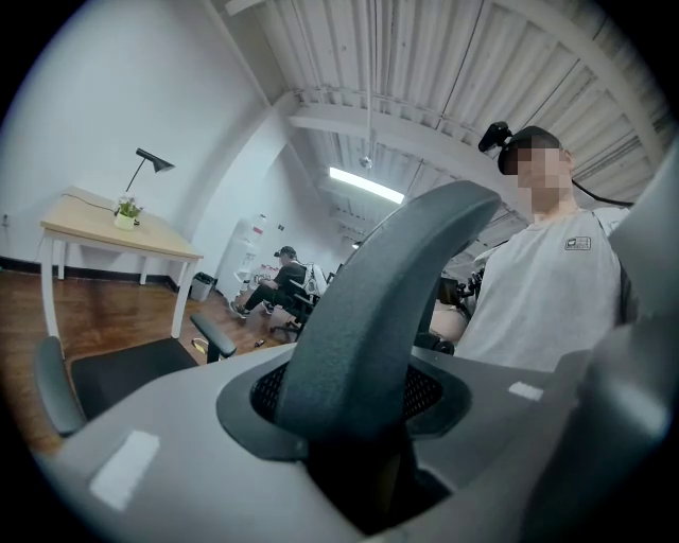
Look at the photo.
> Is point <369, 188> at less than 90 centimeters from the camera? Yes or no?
no
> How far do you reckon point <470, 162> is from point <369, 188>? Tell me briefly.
Around 131 centimeters, point to point.
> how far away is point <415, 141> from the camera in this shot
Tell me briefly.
I'd say 130 centimeters.
